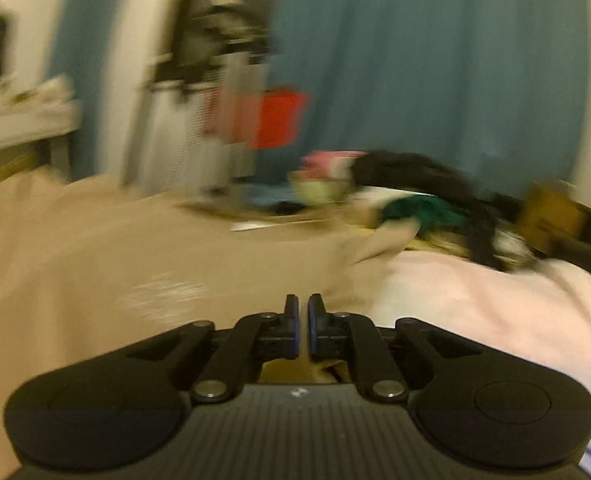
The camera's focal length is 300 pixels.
Compared with the surface at (203, 25), is the surface at (450, 84) farther from the camera?
(a) Yes
(b) No
a
Tell me how far into the scene the surface at (284, 130) sits, measured from the camera.
(a) 182 cm
(b) 92 cm
(c) 46 cm
b
how far the surface at (470, 287) from the surface at (203, 25)
(a) 218 cm
(b) 76 cm
(c) 371 cm
(d) 129 cm
b
